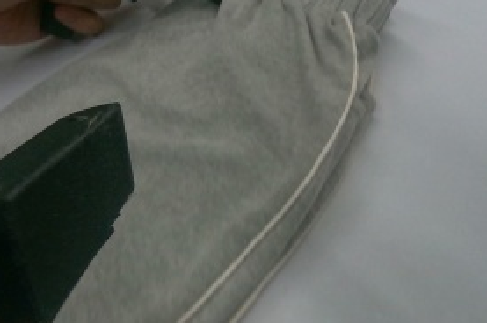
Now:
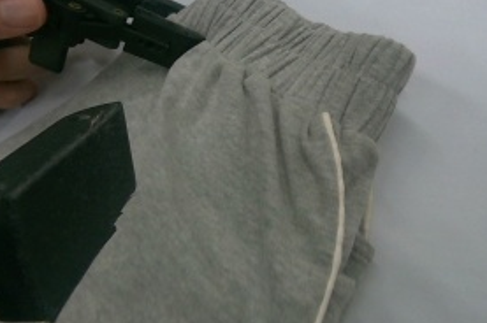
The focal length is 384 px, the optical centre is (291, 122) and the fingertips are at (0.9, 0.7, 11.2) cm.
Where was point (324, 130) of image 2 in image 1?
[343, 18]
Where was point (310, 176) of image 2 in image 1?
[333, 47]
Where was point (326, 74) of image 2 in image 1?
out of view
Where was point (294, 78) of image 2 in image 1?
out of view
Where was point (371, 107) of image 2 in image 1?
[374, 8]
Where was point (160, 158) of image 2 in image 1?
[222, 51]
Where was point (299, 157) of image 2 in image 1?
[325, 37]
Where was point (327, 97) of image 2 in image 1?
[343, 5]
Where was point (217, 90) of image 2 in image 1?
[261, 8]
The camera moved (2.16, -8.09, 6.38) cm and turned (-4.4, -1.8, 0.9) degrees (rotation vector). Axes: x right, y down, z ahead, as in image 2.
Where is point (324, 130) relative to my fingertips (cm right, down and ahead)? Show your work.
Match in image 1: (343, 18)
Lens distortion: small
Corrected for the turn = (343, 18) rotated by (4.4, 1.8, -0.9) degrees = (355, -16)
Parallax in y = -16 - 130 = -146 px
Pixels from centre = -16 - 122 = -138 px
Depth = (focal length × move down - pixels from centre × move ahead) / parallax = (384 × (-8.09) - (-138) × 6.38) / (-146) = (-3106.56 - (-880.44)) / (-146) = -2226.12 / (-146) = 15.2 cm
Right of the camera = (x - centre x) × depth / focal length = (324 - 291) × 15.2 / 384 = 1.3 cm
Down from the camera = (y - centre y) × depth / focal length = (130 - 122) × 15.2 / 384 = 0.3 cm
Offset = (right, down, depth) - fingertips = (1.3, 0.3, 15.2) - (0.9, 0.7, 11.2) = (0.4, -0.4, 4.0) cm
Would the fingertips close on that exact spot? no
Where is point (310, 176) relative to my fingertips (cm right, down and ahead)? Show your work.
Match in image 1: (333, 47)
Lens distortion: small
Corrected for the turn = (333, 47) rotated by (4.4, 1.8, -0.9) degrees = (345, 15)
Parallax in y = 15 - 176 = -161 px
Pixels from centre = 15 - 122 = -107 px
Depth = (focal length × move down - pixels from centre × move ahead) / parallax = (384 × (-8.09) - (-107) × 6.38) / (-161) = (-3106.56 - (-682.66)) / (-161) = -2423.9 / (-161) = 15.1 cm
Right of the camera = (x - centre x) × depth / focal length = (310 - 291) × 15.1 / 384 = 0.7 cm
Down from the camera = (y - centre y) × depth / focal length = (176 - 122) × 15.1 / 384 = 2.1 cm
Offset = (right, down, depth) - fingertips = (0.7, 2.1, 15.1) - (0.9, 0.7, 11.2) = (-0.2, 1.4, 3.9) cm
Would the fingertips close on that exact spot? no
